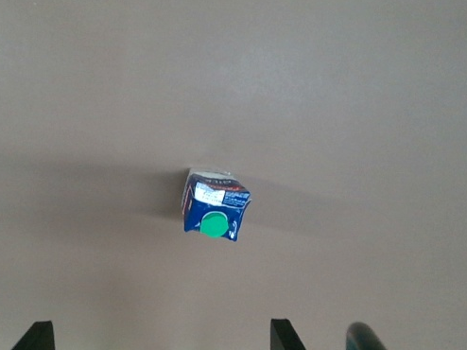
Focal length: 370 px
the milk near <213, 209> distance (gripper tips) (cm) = 28.8
